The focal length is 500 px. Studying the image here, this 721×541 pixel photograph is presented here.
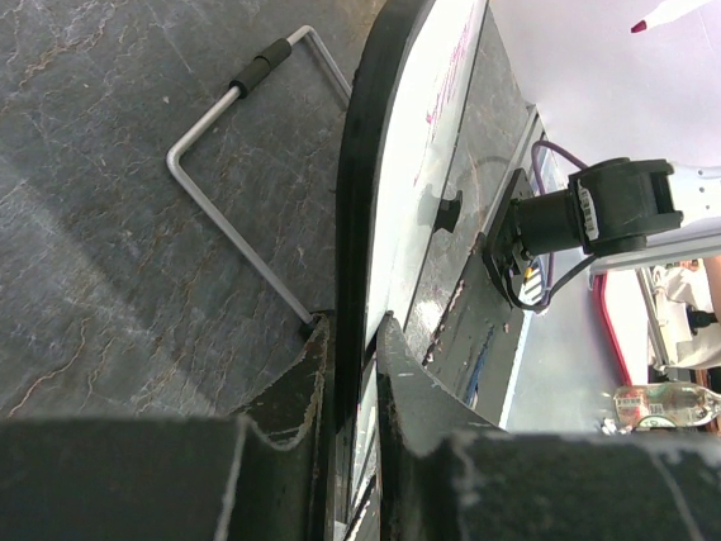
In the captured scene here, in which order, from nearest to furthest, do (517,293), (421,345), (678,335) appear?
(421,345) < (517,293) < (678,335)

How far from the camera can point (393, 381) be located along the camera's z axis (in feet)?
0.333

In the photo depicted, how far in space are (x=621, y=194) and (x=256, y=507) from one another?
1.566ft

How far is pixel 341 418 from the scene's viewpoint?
0.386 ft

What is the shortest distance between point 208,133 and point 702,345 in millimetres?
1542

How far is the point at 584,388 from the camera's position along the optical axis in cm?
67.5

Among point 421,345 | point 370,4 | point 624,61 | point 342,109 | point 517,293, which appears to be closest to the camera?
point 342,109

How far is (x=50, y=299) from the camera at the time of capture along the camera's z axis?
0.528 ft

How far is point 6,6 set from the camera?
166 mm

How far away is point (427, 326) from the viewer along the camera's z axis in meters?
0.361

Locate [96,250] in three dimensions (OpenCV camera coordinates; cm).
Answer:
(-9.4, -0.7, 17.6)

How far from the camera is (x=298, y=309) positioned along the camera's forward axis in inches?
9.96

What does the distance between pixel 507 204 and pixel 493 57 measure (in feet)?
0.746

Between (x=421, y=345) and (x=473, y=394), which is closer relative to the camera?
(x=421, y=345)

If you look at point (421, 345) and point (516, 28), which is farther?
point (516, 28)

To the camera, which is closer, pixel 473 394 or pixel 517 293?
pixel 473 394

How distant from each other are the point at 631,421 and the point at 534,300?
41.6 centimetres

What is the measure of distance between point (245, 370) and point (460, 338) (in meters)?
0.222

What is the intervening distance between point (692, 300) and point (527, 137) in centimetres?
101.9

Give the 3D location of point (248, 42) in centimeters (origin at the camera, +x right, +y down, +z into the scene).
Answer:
(-5.9, -12.0, 25.9)

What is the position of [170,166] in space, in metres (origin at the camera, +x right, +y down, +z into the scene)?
(-0.079, -0.043, 0.205)

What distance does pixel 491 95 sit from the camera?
0.589m

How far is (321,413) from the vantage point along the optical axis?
0.089 m
